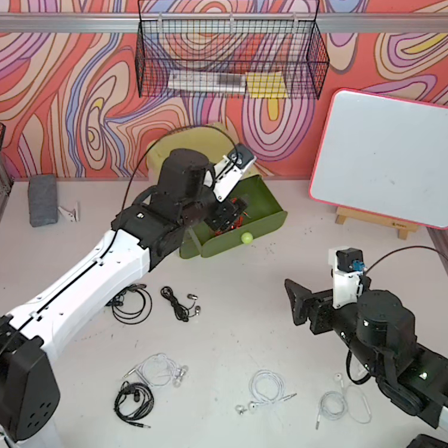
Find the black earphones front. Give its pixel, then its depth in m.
(134, 401), 0.844 m
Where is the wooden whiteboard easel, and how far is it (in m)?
(402, 227), 1.068 m
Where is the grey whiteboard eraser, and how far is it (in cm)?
(42, 189), 116.6 cm
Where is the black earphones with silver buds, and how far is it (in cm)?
(183, 313), 95.3 cm
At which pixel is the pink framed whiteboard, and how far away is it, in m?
(406, 164), 1.010 m
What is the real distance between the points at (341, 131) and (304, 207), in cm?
22.4
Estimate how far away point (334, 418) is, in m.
0.831
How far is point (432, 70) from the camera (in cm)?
101.7
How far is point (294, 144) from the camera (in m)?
1.182
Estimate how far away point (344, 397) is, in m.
0.852
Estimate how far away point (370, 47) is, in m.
0.981
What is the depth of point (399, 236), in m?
1.093
